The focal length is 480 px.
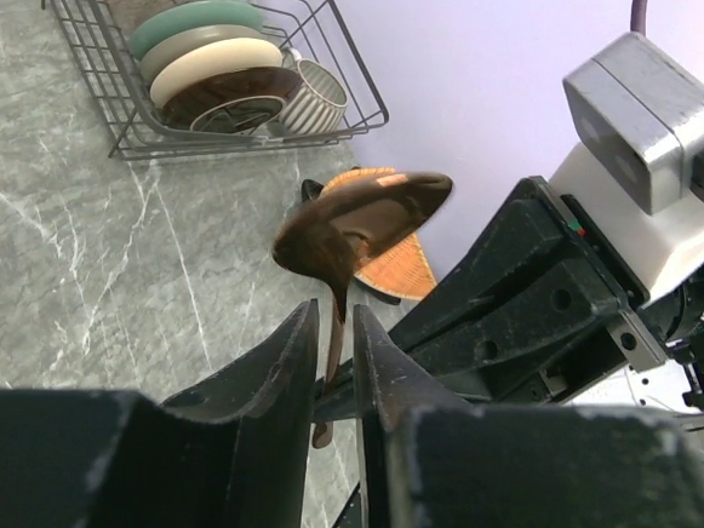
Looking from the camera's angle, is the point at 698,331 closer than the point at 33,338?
Yes

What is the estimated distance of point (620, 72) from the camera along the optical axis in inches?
5.17

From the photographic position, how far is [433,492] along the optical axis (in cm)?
3.1

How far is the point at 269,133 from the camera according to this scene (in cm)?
64.8

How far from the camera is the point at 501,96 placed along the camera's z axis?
710 millimetres

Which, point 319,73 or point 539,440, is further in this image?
point 319,73

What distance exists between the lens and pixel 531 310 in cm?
16.5

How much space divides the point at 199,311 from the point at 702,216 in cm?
44.7

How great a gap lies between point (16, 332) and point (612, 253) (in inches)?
16.44

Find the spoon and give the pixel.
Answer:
[355,217]

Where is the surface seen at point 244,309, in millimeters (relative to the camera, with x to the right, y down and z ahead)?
(-122, 51, 537)

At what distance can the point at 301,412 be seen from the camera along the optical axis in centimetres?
11.5

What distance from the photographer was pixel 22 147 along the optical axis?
42.5cm

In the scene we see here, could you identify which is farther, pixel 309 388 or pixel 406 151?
pixel 406 151

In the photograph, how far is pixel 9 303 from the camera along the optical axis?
0.377m

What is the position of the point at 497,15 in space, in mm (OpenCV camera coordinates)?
(207, -355, 664)

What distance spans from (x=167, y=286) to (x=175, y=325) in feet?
0.133

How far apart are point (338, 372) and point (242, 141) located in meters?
0.457
